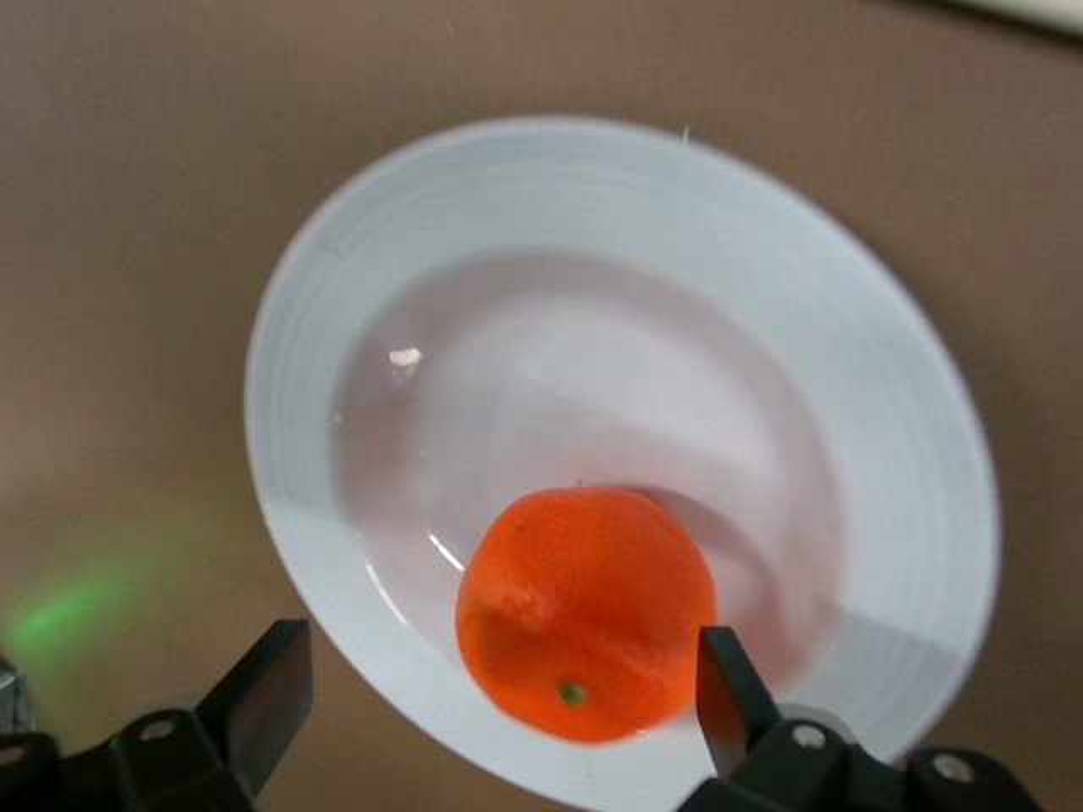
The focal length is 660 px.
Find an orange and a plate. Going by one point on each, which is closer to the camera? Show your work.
Orange: at (584, 614), depth: about 15.4 cm
Plate: at (405, 222), depth: about 17.9 cm
Depths: 15.4 < 17.9
Closer: orange
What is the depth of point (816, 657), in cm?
18.8
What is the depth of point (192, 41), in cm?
21.7
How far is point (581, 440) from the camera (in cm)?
20.2
